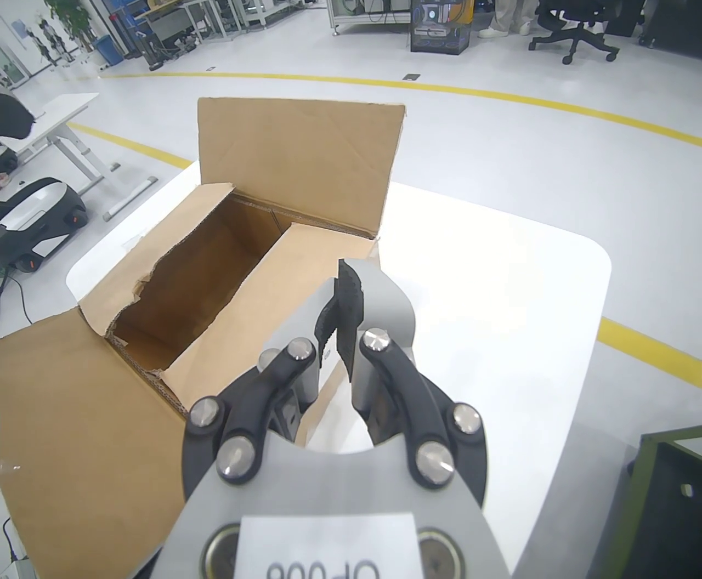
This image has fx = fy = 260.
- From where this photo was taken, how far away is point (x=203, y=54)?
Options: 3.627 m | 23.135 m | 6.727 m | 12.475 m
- 3.627 m
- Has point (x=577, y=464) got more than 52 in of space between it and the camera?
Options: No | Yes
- No
